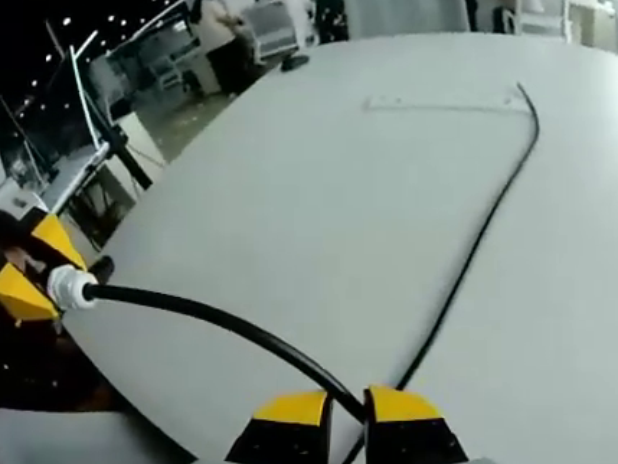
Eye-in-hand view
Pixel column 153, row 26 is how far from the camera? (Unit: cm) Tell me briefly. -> The z-distance from the camera to pixel column 153, row 26 is 394.0 cm.
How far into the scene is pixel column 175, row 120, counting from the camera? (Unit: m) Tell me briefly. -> Pixel column 175, row 120 appears at a camera distance of 3.808 m.
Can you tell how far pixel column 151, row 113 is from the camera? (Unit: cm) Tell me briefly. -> The depth of pixel column 151, row 113 is 420.3 cm.
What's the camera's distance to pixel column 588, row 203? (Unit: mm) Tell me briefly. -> From the lens, pixel column 588, row 203 is about 240 mm away.
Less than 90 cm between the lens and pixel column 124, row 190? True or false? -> False.
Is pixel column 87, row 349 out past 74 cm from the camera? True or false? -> False.
